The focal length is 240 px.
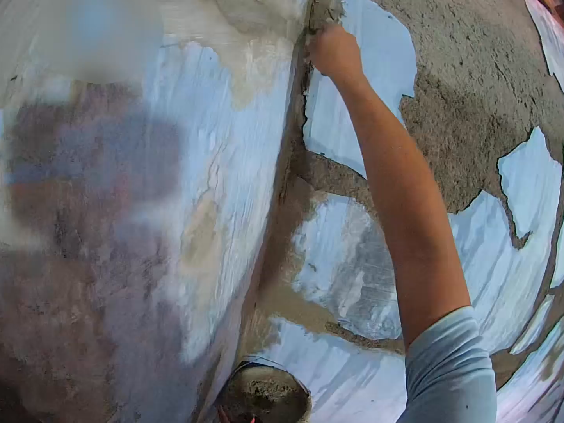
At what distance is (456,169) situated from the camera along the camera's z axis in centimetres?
42.2

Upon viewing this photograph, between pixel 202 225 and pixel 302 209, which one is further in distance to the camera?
pixel 302 209

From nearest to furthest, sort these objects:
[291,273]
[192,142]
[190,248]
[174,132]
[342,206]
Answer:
[174,132] → [192,142] → [190,248] → [342,206] → [291,273]

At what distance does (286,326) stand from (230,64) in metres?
0.61

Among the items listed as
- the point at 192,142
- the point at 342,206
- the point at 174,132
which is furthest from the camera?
the point at 342,206

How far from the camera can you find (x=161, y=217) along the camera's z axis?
0.15 m

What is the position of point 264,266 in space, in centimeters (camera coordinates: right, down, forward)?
(-4.2, 13.1, 56.3)

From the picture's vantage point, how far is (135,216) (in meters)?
0.12

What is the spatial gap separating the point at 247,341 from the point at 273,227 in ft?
1.21

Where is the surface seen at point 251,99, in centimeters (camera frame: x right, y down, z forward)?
(-3.1, -12.4, 24.4)

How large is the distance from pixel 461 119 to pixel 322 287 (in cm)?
52.2

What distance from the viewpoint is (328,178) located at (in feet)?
1.62

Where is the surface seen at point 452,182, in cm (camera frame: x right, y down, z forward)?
(38.2, -6.7, 43.3)

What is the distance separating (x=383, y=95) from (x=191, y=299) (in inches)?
19.95

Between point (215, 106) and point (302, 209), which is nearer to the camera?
point (215, 106)

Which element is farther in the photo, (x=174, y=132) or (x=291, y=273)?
(x=291, y=273)

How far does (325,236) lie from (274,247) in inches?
4.77

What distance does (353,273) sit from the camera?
1.724ft

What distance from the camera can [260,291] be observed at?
22.78 inches

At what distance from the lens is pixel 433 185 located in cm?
23.4

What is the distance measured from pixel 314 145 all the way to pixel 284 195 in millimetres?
125

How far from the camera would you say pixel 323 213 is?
1.670 feet

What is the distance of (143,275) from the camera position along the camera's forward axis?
0.460ft
